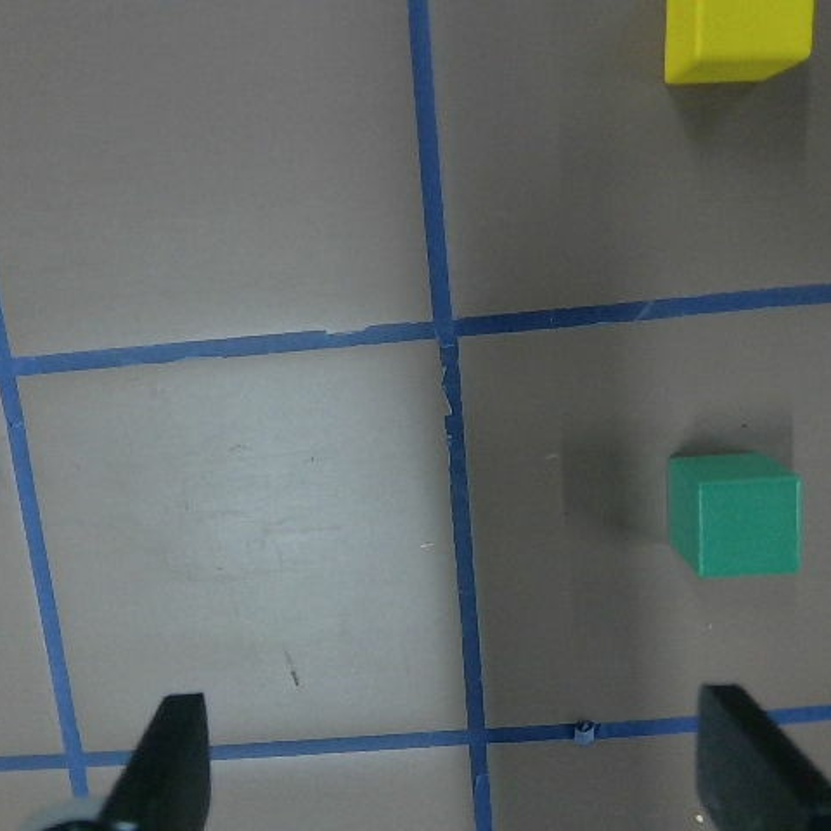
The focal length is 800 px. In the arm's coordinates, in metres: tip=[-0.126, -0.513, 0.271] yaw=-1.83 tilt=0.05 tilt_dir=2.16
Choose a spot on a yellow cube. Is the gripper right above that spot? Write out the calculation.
Yellow cube: pixel (722, 42)
Spot straight below the gripper: (428, 446)
Error right in the image ~ 0.129 m
Error up in the image ~ 0.186 m
Image right, in the arm's axes = (cos(yaw), sin(yaw)) = (cos(-1.83), sin(-1.83)) = (-0.256, -0.967)
Image up, in the arm's axes = (-sin(yaw), cos(yaw)) = (0.967, -0.256)
Move = error right * image right + error up * image up = 0.129 * (-0.256, -0.967) + 0.186 * (0.967, -0.256) = (0.147, -0.172) m
Goal = tip + move = (-0.126, -0.513) + (0.147, -0.172) = (0.021, -0.685) m
Distance to move = sqrt(0.147**2 + (-0.172)**2) = 0.226 m
Lined up (within 0.02 m)? 0.226 >= 0.02, so no
